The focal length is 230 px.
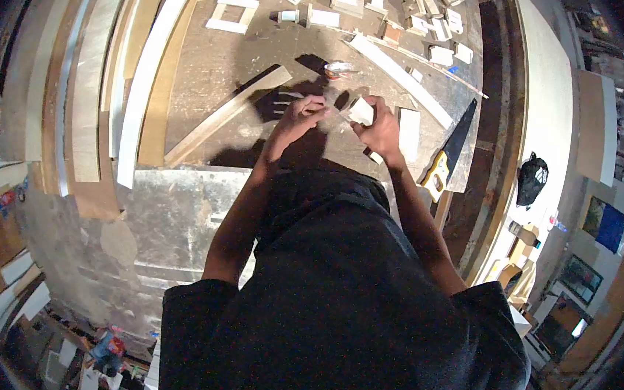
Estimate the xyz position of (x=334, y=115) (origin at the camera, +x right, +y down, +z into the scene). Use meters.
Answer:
(0.059, -0.207, 0.566)

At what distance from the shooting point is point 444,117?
0.606m

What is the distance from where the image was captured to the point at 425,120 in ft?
2.011

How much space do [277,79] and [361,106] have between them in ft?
0.709

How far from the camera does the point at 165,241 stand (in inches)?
50.49

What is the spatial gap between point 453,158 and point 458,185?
10.5 cm

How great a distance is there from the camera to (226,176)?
127.5 cm

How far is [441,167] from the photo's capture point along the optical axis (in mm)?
638

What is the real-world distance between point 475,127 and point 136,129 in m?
1.052

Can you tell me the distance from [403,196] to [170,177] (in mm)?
1227

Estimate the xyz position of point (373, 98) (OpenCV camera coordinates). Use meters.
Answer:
(0.140, -0.217, 0.469)

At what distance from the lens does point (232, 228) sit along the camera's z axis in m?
0.354

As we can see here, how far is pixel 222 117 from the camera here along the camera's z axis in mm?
508

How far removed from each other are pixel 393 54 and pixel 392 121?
265 mm

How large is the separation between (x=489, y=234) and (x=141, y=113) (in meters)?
1.552

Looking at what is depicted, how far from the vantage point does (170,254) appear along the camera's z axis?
4.288ft

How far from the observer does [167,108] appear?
473 millimetres

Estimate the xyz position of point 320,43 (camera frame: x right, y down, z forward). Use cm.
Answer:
(2.5, -39.3, 49.8)
